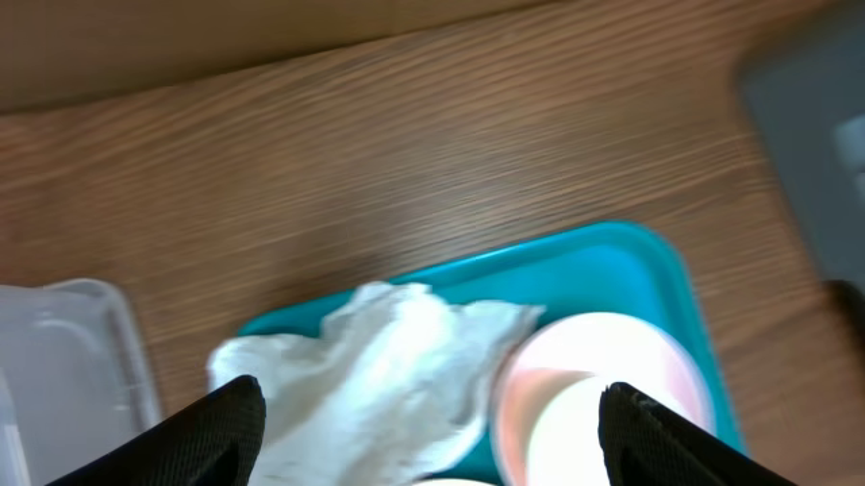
sideways alignment to the white napkin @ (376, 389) (m; use signs: + is right) = -0.033
remaining fingertip advance to the white napkin (m) = 0.118
